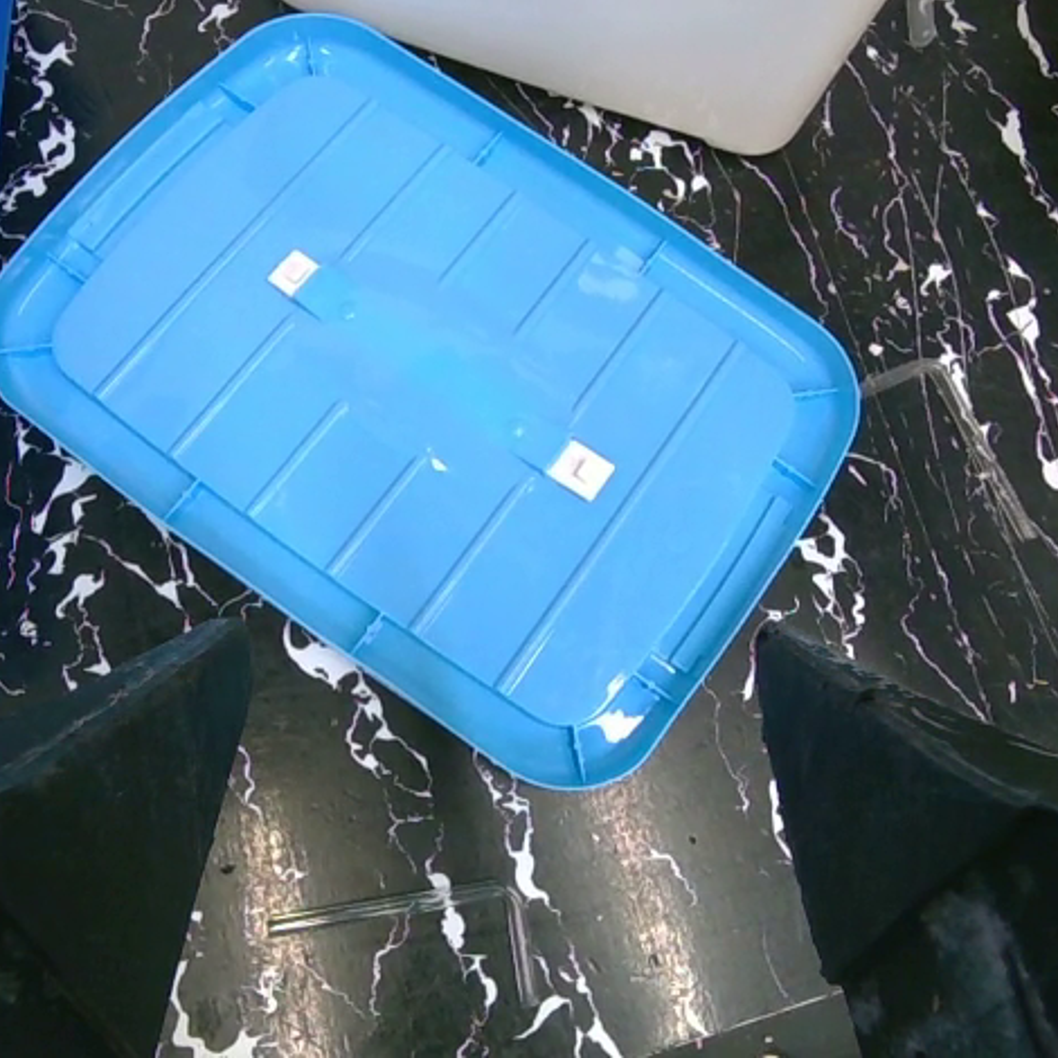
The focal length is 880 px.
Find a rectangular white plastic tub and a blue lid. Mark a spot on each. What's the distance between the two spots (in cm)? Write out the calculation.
Rectangular white plastic tub: pixel (723, 61), depth ≈ 37.8 cm
Blue lid: pixel (428, 381), depth ≈ 38.0 cm
Difference across the image ≈ 18.9 cm
Depth difference = 38.0 - 37.8 = 0.2 cm
Straight-line distance = √(difference across the image² + depth difference²) = √(18.9² + 0.2²) = 18.9 cm
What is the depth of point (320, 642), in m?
0.357
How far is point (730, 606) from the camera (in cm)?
36.6
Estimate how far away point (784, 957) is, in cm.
34.1
